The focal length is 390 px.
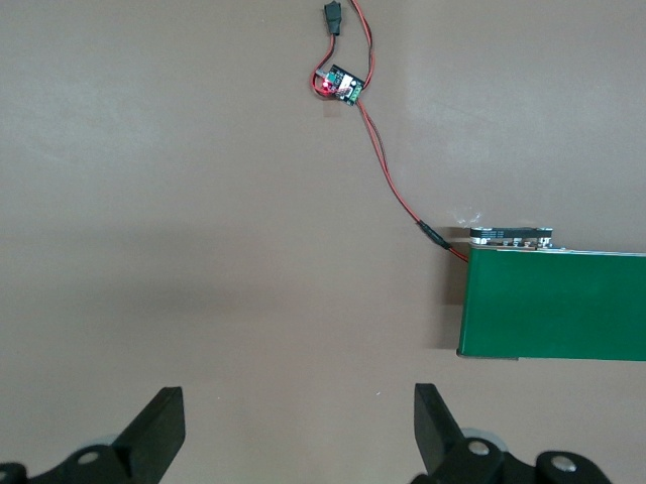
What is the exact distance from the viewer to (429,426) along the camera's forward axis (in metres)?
0.127

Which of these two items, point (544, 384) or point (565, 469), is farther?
point (544, 384)

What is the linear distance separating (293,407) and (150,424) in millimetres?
533

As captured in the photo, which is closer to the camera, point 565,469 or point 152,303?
point 565,469

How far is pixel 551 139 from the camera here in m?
0.543

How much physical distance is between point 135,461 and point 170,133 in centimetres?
50.0

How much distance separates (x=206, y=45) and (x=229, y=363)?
0.455 m

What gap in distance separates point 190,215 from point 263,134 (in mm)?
155

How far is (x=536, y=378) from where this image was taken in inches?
24.09

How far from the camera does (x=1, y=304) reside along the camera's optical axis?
1.890ft

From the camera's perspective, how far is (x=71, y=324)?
584mm

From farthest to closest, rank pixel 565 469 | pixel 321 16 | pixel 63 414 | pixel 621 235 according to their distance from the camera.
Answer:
1. pixel 63 414
2. pixel 621 235
3. pixel 321 16
4. pixel 565 469

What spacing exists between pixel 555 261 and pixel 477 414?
0.926 ft

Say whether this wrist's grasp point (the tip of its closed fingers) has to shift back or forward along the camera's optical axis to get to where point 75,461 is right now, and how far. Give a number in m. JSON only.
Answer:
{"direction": "back", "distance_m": 0.062}

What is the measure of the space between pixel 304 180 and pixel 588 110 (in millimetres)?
406

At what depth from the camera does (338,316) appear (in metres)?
0.589

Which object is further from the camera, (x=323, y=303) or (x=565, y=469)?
(x=323, y=303)

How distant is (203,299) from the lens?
58.1 cm

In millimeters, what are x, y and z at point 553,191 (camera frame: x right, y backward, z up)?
(326, -557, 80)

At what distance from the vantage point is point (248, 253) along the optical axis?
1.865ft

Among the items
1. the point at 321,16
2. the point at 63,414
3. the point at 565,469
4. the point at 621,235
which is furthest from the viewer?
the point at 63,414

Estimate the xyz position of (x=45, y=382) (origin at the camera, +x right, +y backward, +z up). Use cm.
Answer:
(-43.5, -60.1, -21.2)

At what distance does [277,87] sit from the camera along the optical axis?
0.525 metres

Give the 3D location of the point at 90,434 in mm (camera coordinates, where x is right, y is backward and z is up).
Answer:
(-377, -619, -300)

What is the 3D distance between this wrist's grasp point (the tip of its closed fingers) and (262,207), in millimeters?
417

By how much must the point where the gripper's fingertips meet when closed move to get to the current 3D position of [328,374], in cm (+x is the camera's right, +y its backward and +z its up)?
(1.4, -44.2, -13.7)

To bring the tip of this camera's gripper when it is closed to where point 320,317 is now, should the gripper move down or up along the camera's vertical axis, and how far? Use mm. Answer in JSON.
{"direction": "down", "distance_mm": 44}
